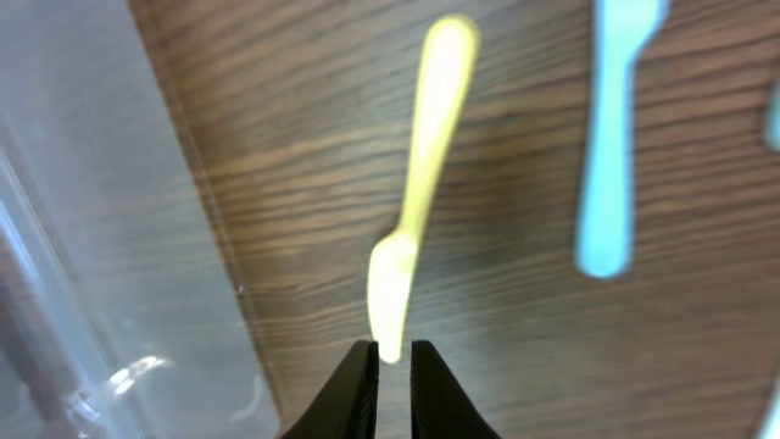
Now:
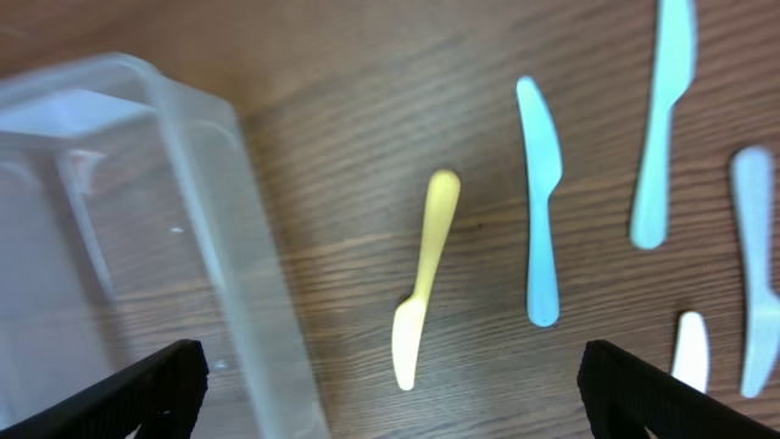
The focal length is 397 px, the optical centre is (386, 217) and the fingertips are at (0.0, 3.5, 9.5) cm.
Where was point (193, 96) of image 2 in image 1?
out of view
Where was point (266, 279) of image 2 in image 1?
[179, 206]
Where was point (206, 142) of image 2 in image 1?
out of view
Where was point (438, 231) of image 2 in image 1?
[437, 124]
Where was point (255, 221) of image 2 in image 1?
[154, 116]
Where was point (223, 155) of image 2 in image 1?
out of view
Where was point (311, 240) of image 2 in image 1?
[241, 146]
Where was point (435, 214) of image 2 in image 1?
[434, 96]
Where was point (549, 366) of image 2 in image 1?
[596, 335]
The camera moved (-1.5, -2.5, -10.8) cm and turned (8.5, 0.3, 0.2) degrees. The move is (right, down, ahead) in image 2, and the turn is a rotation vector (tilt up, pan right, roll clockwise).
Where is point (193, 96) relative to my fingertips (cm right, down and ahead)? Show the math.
In image 1: out of view, so can't triangulate
Depth ≈ 23.8 cm
Right of the camera = (x - centre x) × depth / focal length = (193 - 386) × 23.8 / 397 = -11.6 cm
Down from the camera = (y - centre y) × depth / focal length = (96 - 217) × 23.8 / 397 = -7.3 cm
From the fingertips = (right, down, depth) - fingertips = (-11.6, -7.3, 23.8) - (0.0, 3.5, 9.5) = (-11.6, -10.8, 14.3) cm
If I closed now, would that point be between the fingertips? no
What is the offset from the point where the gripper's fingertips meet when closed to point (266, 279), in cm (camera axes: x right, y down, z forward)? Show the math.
In image 1: (179, 206)
Lens distortion: small
With the camera's turn undone = (179, 206) rotated by (-8.5, -0.3, -0.2) degrees = (175, 266)
Disparity in x = 175 - 266 = -91 px
Pixels from centre = 175 - 386 = -211 px
Depth = (focal length × move right - pixels from centre × move ahead) / disparity = (397 × (-1.5) - (-211) × (-10.8)) / (-91) = (-595.5 - 2278.8) / (-91) = -2874.3 / (-91) = 31.6 cm
Right of the camera = (x - centre x) × depth / focal length = (266 - 386) × 31.6 / 397 = -9.6 cm
Down from the camera = (y - centre y) × depth / focal length = (279 - 217) × 31.6 / 397 = 4.9 cm
From the fingertips = (right, down, depth) - fingertips = (-9.6, 4.9, 31.6) - (0.0, 3.5, 9.5) = (-9.6, 1.4, 22.1) cm
If I closed now, would that point be between the fingertips? no
